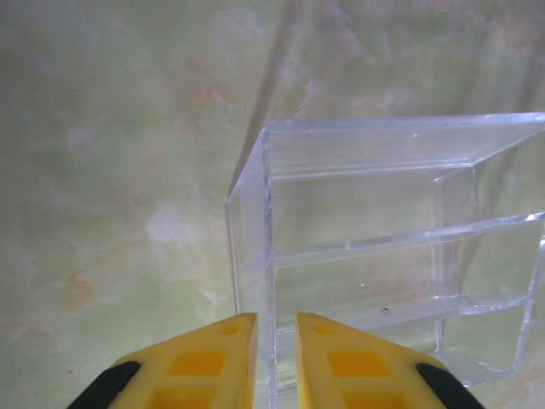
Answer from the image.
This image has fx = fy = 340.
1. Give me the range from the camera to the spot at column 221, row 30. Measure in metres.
0.136 metres.
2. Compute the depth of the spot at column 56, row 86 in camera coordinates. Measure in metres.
0.122 metres.
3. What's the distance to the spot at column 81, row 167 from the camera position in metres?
0.127 metres.
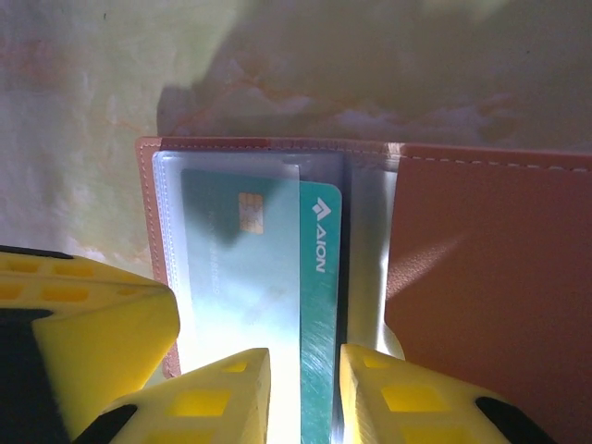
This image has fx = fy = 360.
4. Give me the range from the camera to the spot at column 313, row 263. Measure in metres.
0.090 metres.
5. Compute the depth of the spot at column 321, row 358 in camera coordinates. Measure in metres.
0.097 metres.
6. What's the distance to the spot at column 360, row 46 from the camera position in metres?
0.088 metres.
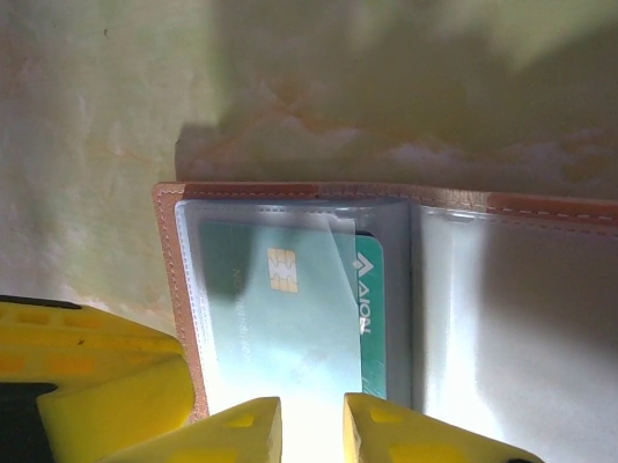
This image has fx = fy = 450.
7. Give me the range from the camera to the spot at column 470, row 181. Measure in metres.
0.095 metres.
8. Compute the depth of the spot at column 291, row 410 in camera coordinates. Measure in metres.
0.123 metres.
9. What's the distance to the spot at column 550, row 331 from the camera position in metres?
0.092 metres.
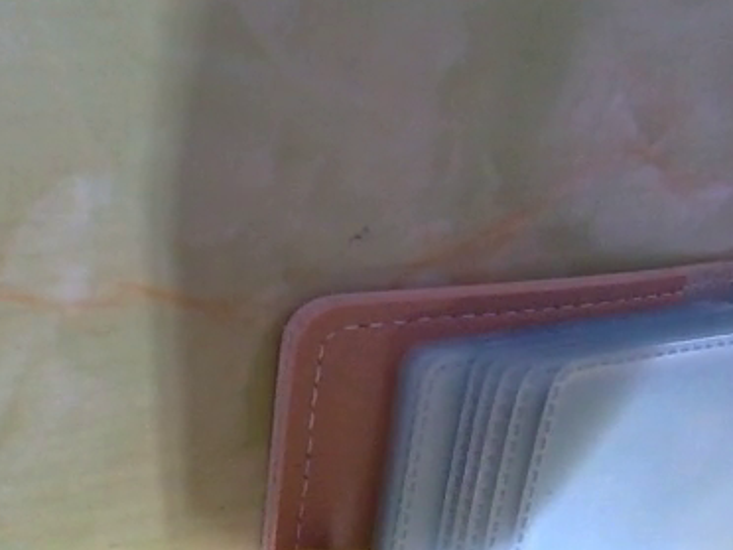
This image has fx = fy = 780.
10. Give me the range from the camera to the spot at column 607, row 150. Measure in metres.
0.097 metres.
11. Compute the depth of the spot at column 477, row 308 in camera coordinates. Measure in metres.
0.091 metres.
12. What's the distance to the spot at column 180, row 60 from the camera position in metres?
0.067 metres.
